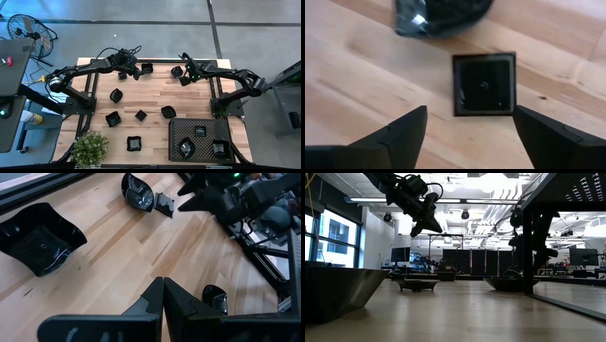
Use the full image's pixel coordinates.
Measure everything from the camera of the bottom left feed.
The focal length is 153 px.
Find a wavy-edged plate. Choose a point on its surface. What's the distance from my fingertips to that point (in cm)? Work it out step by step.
Where the fingertips would meet: pixel (165, 285), depth ~ 11.0 cm
Wavy-edged plate: pixel (40, 239), depth ~ 23.3 cm
Forward = object depth - fingertip depth = 23.3 - 11.0 = 12.3 cm
Right of the fingertips ~ -18.2 cm
Down from the fingertips ~ -4.9 cm
Distance = sqrt(forward**2 + right**2 + down**2) = sqrt(12.3**2 + (-18.2)**2 + (-4.9)**2) = 22.5 cm
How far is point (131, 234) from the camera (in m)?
0.331
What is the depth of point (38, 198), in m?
0.250
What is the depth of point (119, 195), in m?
0.350
